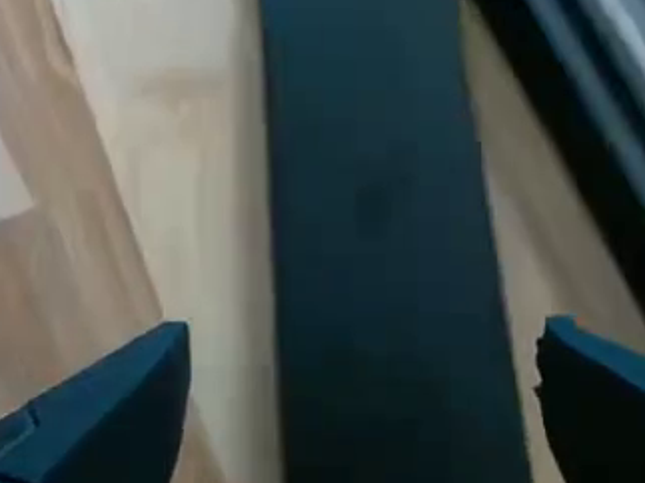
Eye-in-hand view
Depth check: which is nearer the camera, the surface at (130, 372) or the wide flat bar @ (392, 286)?
surface at (130, 372)
Is the surface at (76, 178) nearer than 7.8 centimetres to the camera or not? Answer yes or no.
no
What depth does the camera see the surface at (144, 244) at (centimetres)?
14.3
Estimate the camera's range to the surface at (448, 186). [centimetres]
14.5
What distance separates the surface at (456, 156) from the camera (centimetres)?
14.8
Need depth of the surface at (614, 12) from the camera. [centimetres]
14.9
Range to the surface at (416, 414) (centimetres)?
12.9
